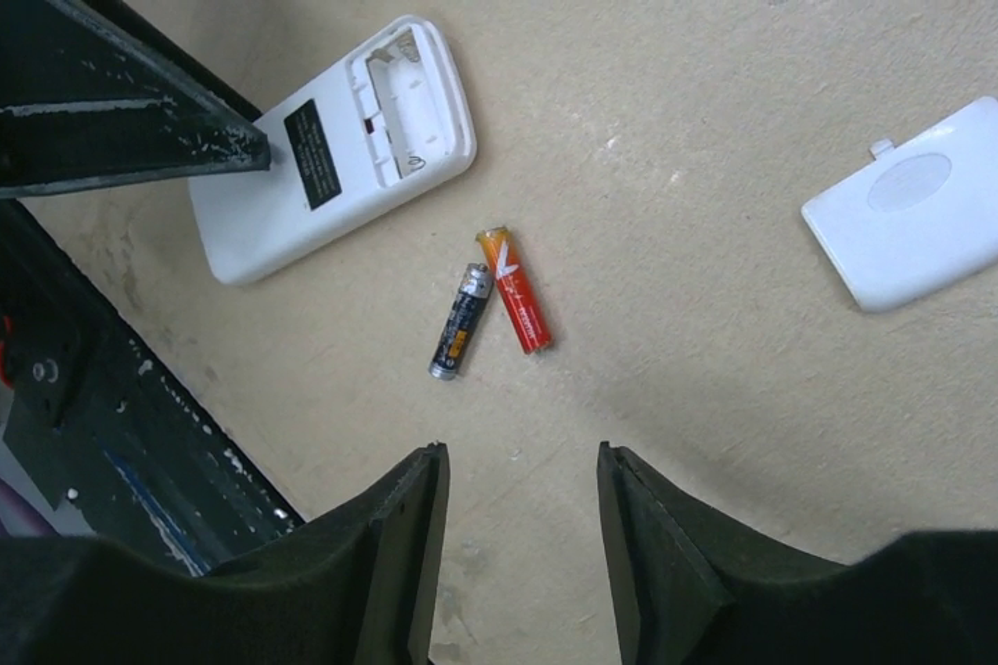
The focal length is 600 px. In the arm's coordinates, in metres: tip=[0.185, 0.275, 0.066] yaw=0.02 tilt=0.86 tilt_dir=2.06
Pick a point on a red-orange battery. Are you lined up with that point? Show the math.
Red-orange battery: pixel (496, 241)
Where the gripper would land if lowered straight down: (602, 410)
Gap right in the image: about -0.033 m
Gap up in the image: about 0.056 m
Image right, in the arm's axes = (cos(yaw), sin(yaw)) = (cos(0.02), sin(0.02)) = (1.000, 0.020)
Image up, in the arm's axes = (-sin(yaw), cos(yaw)) = (-0.020, 1.000)
Move = gap right * image right + gap up * image up = -0.033 * (1.000, 0.020) + 0.056 * (-0.020, 1.000) = (-0.034, 0.055) m
Target = tip + move = (0.185, 0.275) + (-0.034, 0.055) = (0.151, 0.330) m
Length of the move = sqrt((-0.034)^2 + 0.055^2) = 0.065 m
Lined up (within 0.02 m)? 0.065 >= 0.02, so no
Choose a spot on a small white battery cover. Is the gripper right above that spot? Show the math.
Small white battery cover: pixel (958, 197)
Where the gripper would land if lowered straight down: (602, 410)
Gap right in the image: about 0.092 m
Gap up in the image: about 0.062 m
Image right, in the arm's axes = (cos(yaw), sin(yaw)) = (cos(0.02), sin(0.02)) = (1.000, 0.020)
Image up, in the arm's axes = (-sin(yaw), cos(yaw)) = (-0.020, 1.000)
Move = gap right * image right + gap up * image up = 0.092 * (1.000, 0.020) + 0.062 * (-0.020, 1.000) = (0.091, 0.064) m
Target = tip + move = (0.185, 0.275) + (0.091, 0.064) = (0.276, 0.339) m
Length of the move = sqrt(0.091^2 + 0.064^2) = 0.111 m
Lined up (within 0.02 m)? 0.111 >= 0.02, so no
